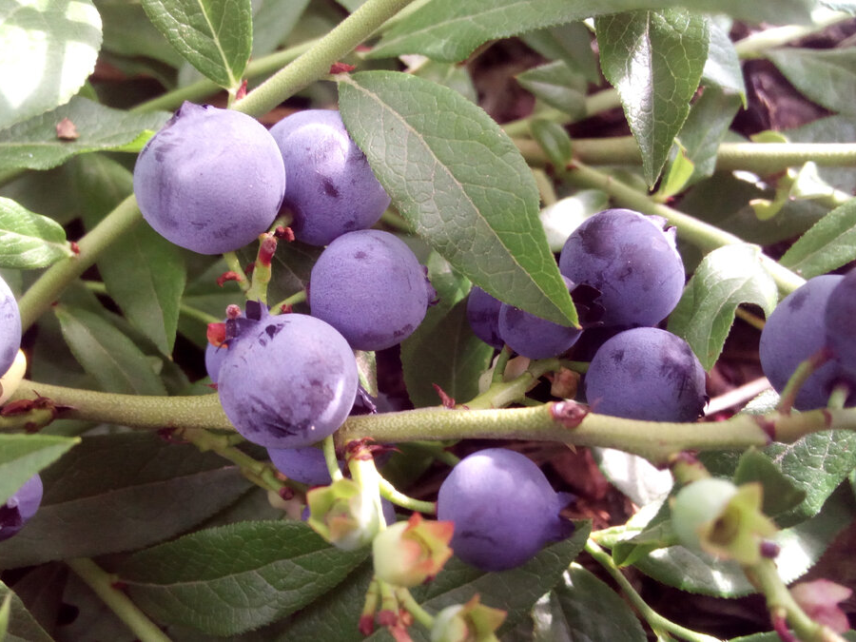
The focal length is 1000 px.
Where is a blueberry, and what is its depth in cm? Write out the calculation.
Location: (210, 180)
Endpoints: (134, 186), (284, 172)
Size in pixels = √((284 − 134)² + (186 − 172)²) = 151 px
Real size ≈ 1.5 cm
Depth = focal length × real size / size in pixels = 1000 × 1.5 / 151 = 9.9 cm
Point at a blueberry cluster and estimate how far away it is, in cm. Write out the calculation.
Location: (612, 319)
Endpoints: (559, 257), (696, 417)
Size in pixels = √((696 − 559)² + (417 − 257)²) = 211 px
Real size ≈ 2.2 cm
Depth = focal length × real size / size in pixels = 1000 × 2.2 / 211 = 10.4 cm
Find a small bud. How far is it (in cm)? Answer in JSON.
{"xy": [412, 551], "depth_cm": 7.9}
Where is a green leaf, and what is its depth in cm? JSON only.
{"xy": [119, 499], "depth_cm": 12.5}
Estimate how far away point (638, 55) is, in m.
0.113
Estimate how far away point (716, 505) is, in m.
0.074
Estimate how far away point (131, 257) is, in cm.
12.8
